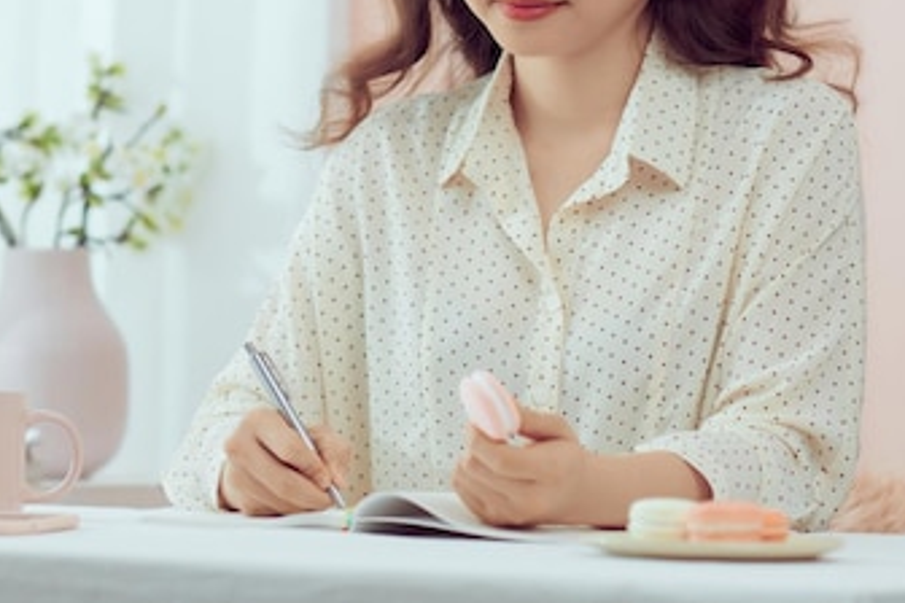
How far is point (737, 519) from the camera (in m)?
2.207
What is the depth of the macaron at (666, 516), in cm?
221.8
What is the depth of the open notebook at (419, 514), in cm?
244.8
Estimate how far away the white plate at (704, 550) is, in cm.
219.3
